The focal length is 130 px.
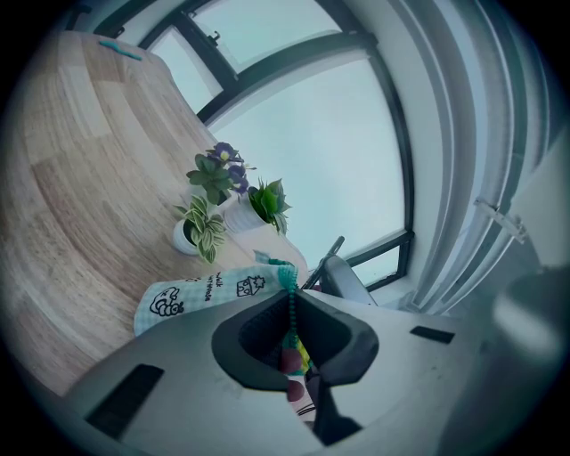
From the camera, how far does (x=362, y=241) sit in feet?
4.127

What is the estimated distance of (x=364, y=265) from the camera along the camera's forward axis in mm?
1425

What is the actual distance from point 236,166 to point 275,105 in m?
0.737

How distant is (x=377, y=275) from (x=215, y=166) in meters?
2.098

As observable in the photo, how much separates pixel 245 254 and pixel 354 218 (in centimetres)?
102.9

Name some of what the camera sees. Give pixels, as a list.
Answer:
- teal pen (118,49)
- pouch (191,295)

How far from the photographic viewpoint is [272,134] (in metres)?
0.722

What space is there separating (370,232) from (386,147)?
0.768 meters

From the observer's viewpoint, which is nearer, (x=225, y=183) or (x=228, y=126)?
(x=225, y=183)

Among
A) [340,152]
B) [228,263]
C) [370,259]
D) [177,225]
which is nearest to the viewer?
[177,225]

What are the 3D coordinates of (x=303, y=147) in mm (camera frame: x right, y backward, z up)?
(98, -774, 498)

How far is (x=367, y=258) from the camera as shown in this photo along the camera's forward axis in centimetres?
128.2

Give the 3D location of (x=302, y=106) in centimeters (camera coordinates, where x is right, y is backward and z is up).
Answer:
(8.5, -62.9, 70.3)

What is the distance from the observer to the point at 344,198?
0.986 m

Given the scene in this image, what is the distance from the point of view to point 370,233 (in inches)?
47.28

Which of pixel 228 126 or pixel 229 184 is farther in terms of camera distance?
pixel 228 126

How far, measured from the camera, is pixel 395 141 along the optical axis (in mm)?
713

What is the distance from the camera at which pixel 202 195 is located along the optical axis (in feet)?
0.643
